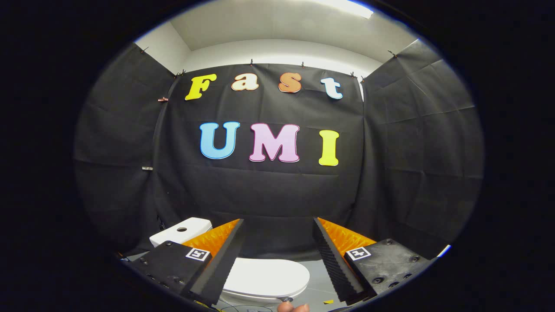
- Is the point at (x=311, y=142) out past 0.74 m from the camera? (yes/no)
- Yes.
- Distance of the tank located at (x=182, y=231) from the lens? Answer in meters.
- 0.425 m.
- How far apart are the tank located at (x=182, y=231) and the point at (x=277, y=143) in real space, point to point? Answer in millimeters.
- 857 mm.
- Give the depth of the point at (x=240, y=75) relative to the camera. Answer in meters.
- 1.048 m.
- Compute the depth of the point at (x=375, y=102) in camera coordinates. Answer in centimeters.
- 93.6 cm.
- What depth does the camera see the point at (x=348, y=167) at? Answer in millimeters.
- 1034 mm.
